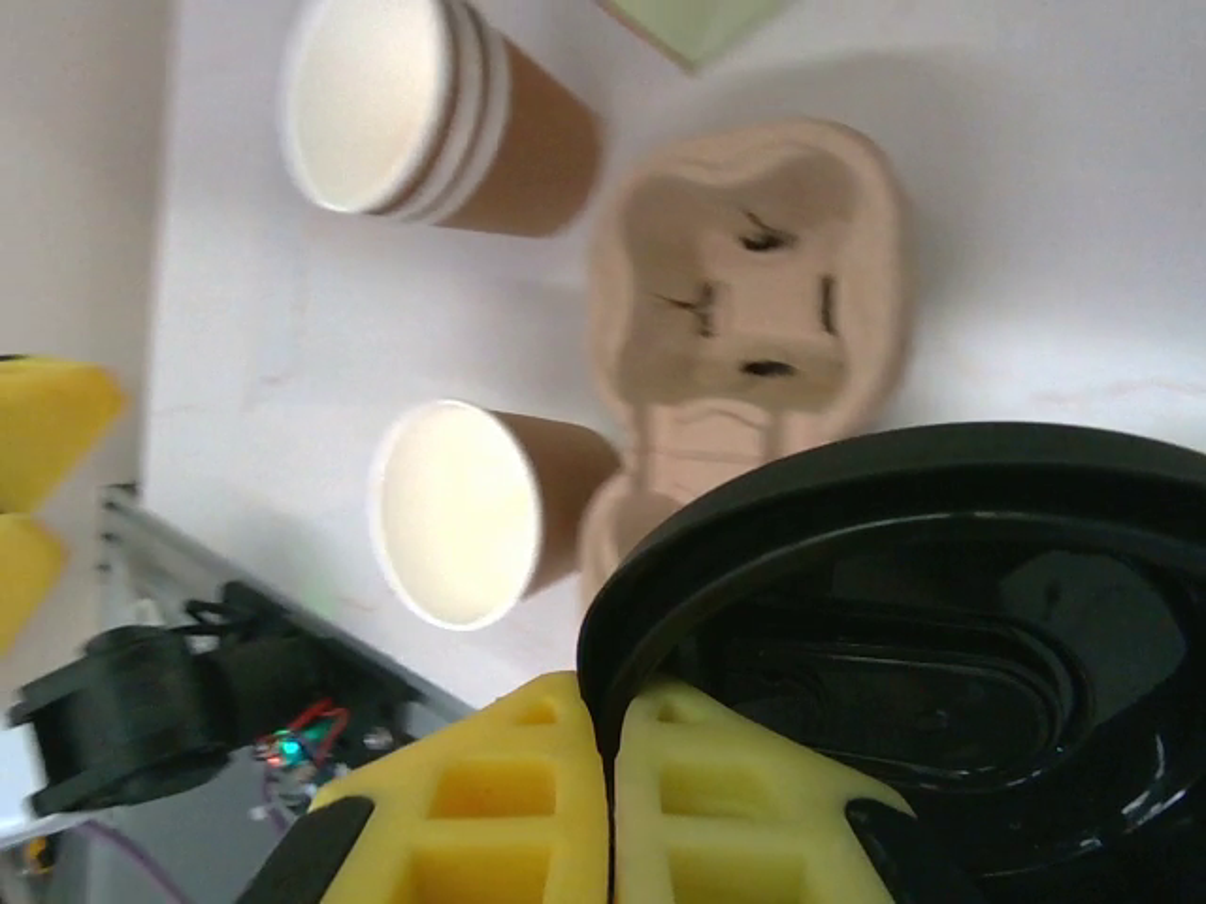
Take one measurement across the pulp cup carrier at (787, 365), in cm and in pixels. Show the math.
Actual span ~ 10.4 cm
Endpoints: (595, 359), (900, 369)
Apparent span = sqrt((900 - 595)**2 + (369 - 359)**2) = 305 px
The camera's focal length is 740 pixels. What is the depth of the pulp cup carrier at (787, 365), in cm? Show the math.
Depth = focal length * actual span / apparent span = 740 * 10.4 / 305 = 25.2 cm
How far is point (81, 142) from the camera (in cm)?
57.8
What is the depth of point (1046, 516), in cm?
6.3
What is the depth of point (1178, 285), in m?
0.225
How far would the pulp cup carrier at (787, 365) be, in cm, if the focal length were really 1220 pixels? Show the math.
Depth = focal length * actual span / apparent span = 1220 * 10.4 / 305 = 41.6 cm
